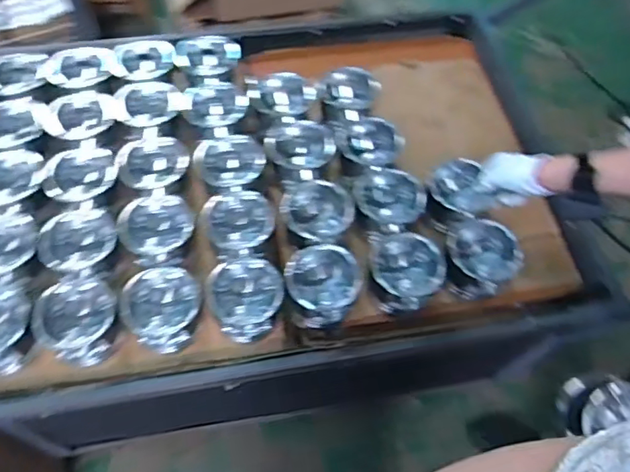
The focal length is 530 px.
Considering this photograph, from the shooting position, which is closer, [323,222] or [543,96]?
[323,222]

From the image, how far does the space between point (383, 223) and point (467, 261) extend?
0.519 ft

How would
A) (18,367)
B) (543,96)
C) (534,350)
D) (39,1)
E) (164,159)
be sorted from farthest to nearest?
(543,96)
(39,1)
(534,350)
(164,159)
(18,367)

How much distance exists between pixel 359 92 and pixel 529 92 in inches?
59.58

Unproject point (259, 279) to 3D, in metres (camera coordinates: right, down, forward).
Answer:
(-0.091, 0.070, 0.850)

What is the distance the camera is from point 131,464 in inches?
50.75

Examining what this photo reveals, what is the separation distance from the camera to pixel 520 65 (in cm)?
231.1

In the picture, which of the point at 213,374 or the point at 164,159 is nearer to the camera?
the point at 213,374

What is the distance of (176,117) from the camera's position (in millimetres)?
974

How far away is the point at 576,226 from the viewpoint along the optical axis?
3.282ft

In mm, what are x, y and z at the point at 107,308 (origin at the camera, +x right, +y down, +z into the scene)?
(-320, 112, 793)

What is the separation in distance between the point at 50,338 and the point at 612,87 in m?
2.28

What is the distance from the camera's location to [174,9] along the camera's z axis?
1.89 meters

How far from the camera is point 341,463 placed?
1424 millimetres

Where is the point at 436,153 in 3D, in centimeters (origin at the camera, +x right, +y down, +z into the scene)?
(25.8, -17.5, 113.7)

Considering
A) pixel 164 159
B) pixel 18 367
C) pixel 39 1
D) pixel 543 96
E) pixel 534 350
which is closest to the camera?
pixel 18 367

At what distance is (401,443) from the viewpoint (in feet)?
4.62

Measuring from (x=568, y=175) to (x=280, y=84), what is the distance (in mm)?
543

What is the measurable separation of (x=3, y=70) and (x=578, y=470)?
1.13 metres

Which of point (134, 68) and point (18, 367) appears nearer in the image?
point (18, 367)

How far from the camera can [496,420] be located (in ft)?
4.65

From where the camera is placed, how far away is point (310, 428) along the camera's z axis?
1456 millimetres

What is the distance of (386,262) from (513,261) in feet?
0.67
